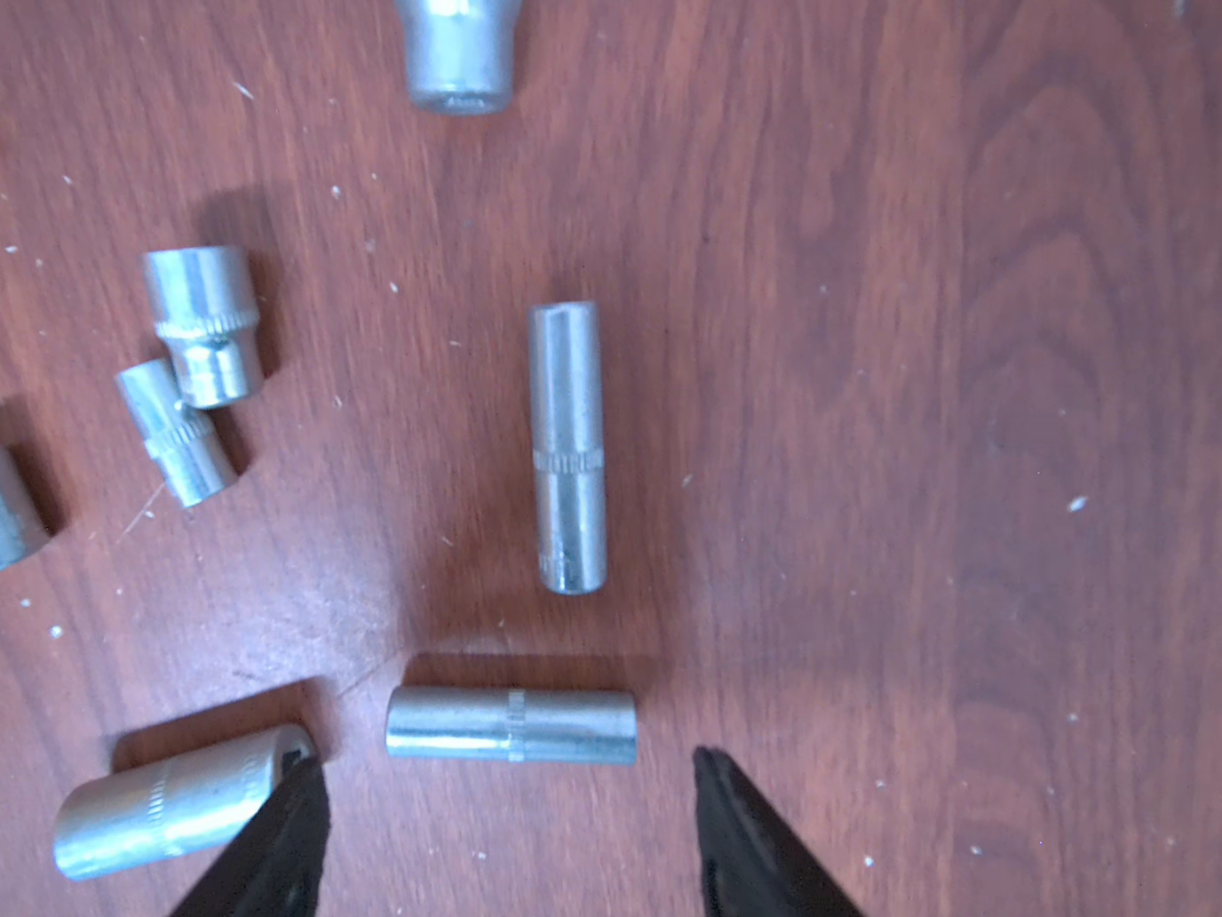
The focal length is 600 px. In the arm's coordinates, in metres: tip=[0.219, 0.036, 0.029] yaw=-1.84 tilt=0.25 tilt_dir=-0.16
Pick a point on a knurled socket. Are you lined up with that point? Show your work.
Knurled socket: at (510, 723)
Where the gripper would land: (530, 741)
Error right in the picture ≈ -0.004 m
Error up in the picture ≈ 0.003 m
Picture right, in the arm's axes = (cos(yaw), sin(yaw)) = (cos(-1.84), sin(-1.84)) = (-0.266, -0.964)
Picture up, in the arm's axes = (-sin(yaw), cos(yaw)) = (0.964, -0.266)
Move = error right * picture right + error up * picture up = -0.004 * (-0.266, -0.964) + 0.003 * (0.964, -0.266) = (0.004, 0.003) m
New position = tip + move = (0.219, 0.036) + (0.004, 0.003) = (0.223, 0.039) m
Length of the move = sqrt(0.004^2 + 0.003^2) = 0.005 m
Lined up (within 0.02 m)? 0.005 < 0.02, so yes
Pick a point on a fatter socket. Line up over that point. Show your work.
Fatter socket: at (154, 815)
Where the gripper would land: (530, 741)
Error right in the picture ≈ -0.070 m
Error up in the picture ≈ -0.015 m
Picture right, in the arm's axes = (cos(yaw), sin(yaw)) = (cos(-1.84), sin(-1.84)) = (-0.266, -0.964)
Picture up, in the arm's axes = (-sin(yaw), cos(yaw)) = (0.964, -0.266)
Move = error right * picture right + error up * picture up = -0.070 * (-0.266, -0.964) + (-0.015) * (0.964, -0.266) = (0.004, 0.071) m
New position = tip + move = (0.219, 0.036) + (0.004, 0.071) = (0.223, 0.107) m
Length of the move = sqrt(0.004^2 + 0.071^2) = 0.071 m
Lined up before moving (within 0.02 m)? 0.071 >= 0.02, so no
